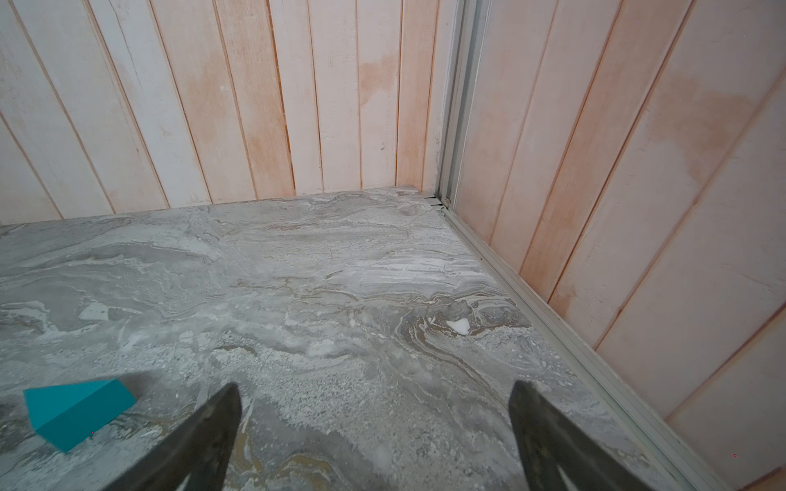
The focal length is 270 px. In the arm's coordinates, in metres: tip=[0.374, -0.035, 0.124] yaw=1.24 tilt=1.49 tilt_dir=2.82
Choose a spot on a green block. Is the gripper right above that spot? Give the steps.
Green block: at (69, 411)
Where the gripper would land: below the image
Offset right in the image ≈ -0.197 m
Offset up in the image ≈ 0.039 m
Image right, in the arm's axes = (cos(yaw), sin(yaw)) = (cos(1.24), sin(1.24)) = (0.325, 0.946)
Image up, in the arm's axes = (-sin(yaw), cos(yaw)) = (-0.946, 0.325)
Move = offset right · image right + offset up · image up = -0.197 · (0.325, 0.946) + 0.039 · (-0.946, 0.325) = (-0.101, -0.174) m
New position = tip + move = (0.374, -0.035) + (-0.101, -0.174) = (0.273, -0.209) m
Distance to move = √((-0.101)² + (-0.174)²) = 0.201 m
Lined up (within 0.02 m)? 0.201 ≥ 0.02, so no
